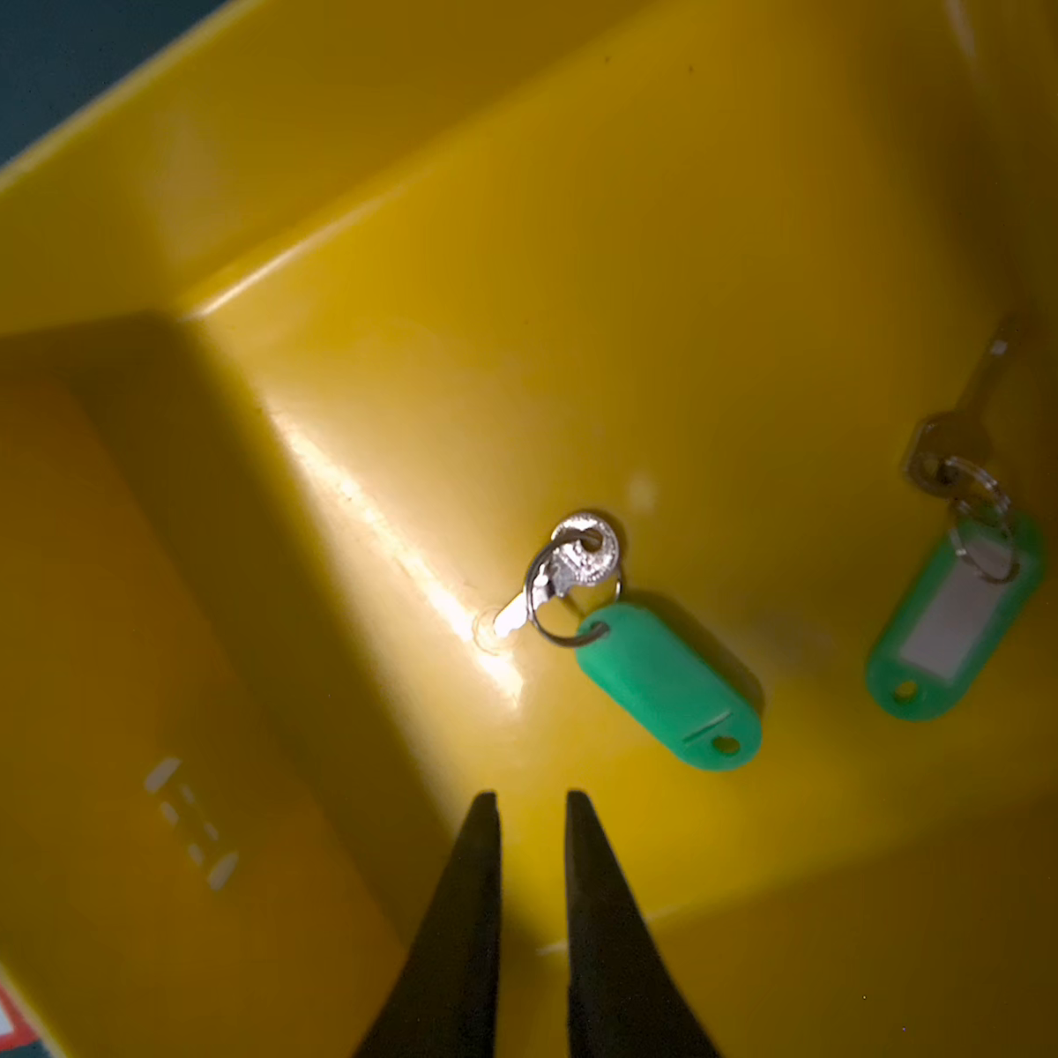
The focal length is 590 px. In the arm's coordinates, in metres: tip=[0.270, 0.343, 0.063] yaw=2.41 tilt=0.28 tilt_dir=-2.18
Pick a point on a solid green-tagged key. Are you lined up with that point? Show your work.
Solid green-tagged key: at (646, 659)
Spot straight below the gripper: (528, 703)
Error right in the image ≈ 0.026 m
Error up in the image ≈ 0.013 m
Image right, in the arm's axes = (cos(yaw), sin(yaw)) = (cos(2.41), sin(2.41)) = (-0.744, 0.668)
Image up, in the arm's axes = (-sin(yaw), cos(yaw)) = (-0.668, -0.744)
Move = error right * image right + error up * image up = 0.026 * (-0.744, 0.668) + 0.013 * (-0.668, -0.744) = (-0.028, 0.008) m
Target = tip + move = (0.270, 0.343) + (-0.028, 0.008) = (0.242, 0.351) m
Distance to move = sqrt((-0.028)^2 + 0.008^2) = 0.029 m
Lined up (within 0.02 m)? 0.029 >= 0.02, so no
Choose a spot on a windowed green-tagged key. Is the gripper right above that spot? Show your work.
Windowed green-tagged key: at (959, 606)
Spot straight below the gripper: (528, 703)
Error right in the image ≈ 0.091 m
Error up in the image ≈ 0.026 m
Image right, in the arm's axes = (cos(yaw), sin(yaw)) = (cos(2.41), sin(2.41)) = (-0.744, 0.668)
Image up, in the arm's axes = (-sin(yaw), cos(yaw)) = (-0.668, -0.744)
Move = error right * image right + error up * image up = 0.091 * (-0.744, 0.668) + 0.026 * (-0.668, -0.744) = (-0.085, 0.041) m
Target = tip + move = (0.270, 0.343) + (-0.085, 0.041) = (0.185, 0.384) m
Distance to move = sqrt((-0.085)^2 + 0.041^2) = 0.094 m
Lined up (within 0.02 m)? 0.094 >= 0.02, so no
